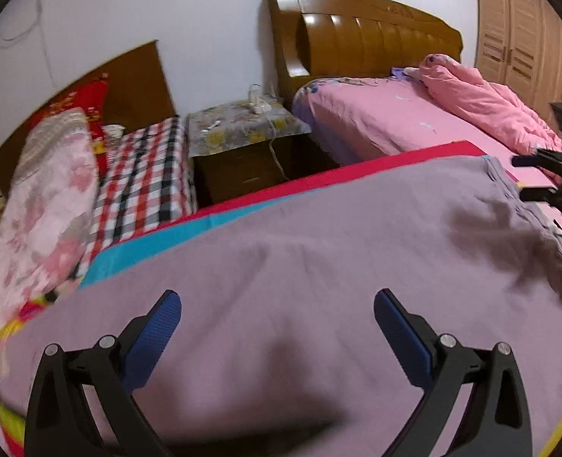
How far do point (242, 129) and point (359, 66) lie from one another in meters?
0.80

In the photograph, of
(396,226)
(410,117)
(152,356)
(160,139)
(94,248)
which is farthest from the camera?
(160,139)

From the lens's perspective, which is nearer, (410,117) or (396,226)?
(396,226)

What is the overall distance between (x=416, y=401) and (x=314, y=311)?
0.12 metres

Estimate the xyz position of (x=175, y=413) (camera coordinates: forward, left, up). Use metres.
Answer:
(0.133, 0.087, -0.152)

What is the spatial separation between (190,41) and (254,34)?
0.34 meters

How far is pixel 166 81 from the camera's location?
37.00 inches

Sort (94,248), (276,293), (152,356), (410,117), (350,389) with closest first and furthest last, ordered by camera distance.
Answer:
1. (152,356)
2. (350,389)
3. (276,293)
4. (94,248)
5. (410,117)

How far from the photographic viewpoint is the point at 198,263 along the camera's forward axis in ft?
0.78

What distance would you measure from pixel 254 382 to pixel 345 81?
1.27 m

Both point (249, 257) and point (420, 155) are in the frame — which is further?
point (420, 155)

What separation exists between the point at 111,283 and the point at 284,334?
0.710 feet

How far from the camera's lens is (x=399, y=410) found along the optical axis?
0.406 feet

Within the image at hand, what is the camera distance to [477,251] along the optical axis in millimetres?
207

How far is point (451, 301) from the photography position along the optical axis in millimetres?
178

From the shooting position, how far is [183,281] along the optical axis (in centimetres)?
22.4

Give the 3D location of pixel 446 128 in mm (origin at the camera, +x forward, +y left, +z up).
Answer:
(657, -623, 372)

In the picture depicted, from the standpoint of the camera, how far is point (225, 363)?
0.532 ft

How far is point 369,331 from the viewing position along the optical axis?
17.4 centimetres

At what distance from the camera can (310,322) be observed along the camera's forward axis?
186mm

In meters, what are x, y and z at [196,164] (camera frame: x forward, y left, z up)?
(1.013, 0.391, 0.299)

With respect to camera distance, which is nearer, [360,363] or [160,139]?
[360,363]

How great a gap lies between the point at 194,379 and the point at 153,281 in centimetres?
12.1
